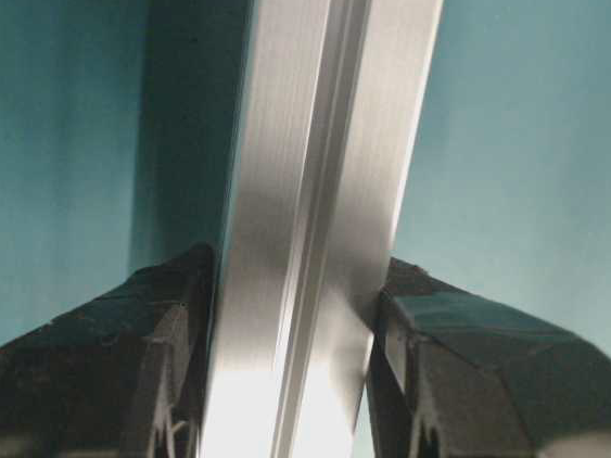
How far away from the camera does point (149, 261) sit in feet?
0.640

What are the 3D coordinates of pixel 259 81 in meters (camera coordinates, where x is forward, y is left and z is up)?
(0.113, 0.007, 0.024)

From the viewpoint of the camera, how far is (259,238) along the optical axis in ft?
0.394

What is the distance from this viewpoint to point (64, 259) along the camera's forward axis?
196 millimetres

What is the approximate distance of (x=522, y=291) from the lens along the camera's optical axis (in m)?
0.204

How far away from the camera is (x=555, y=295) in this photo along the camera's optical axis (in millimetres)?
205

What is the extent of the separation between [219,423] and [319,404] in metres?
0.019

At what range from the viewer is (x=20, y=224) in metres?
0.192

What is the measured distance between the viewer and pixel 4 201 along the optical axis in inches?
7.46

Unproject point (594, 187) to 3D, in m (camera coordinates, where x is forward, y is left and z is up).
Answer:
(0.196, -0.082, 0.012)

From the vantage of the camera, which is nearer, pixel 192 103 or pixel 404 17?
pixel 404 17

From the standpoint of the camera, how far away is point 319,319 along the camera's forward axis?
0.409 feet

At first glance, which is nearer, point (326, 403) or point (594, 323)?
point (326, 403)

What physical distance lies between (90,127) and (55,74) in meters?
0.016

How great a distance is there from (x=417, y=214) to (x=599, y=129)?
55 millimetres

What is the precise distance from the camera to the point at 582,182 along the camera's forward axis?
195 mm

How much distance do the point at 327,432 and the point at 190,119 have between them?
3.63 inches

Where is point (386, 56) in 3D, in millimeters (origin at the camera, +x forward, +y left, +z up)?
(115, -14, 29)

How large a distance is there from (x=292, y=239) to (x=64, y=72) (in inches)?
3.71

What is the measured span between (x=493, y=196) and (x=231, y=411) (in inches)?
4.08

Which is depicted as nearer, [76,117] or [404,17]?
[404,17]
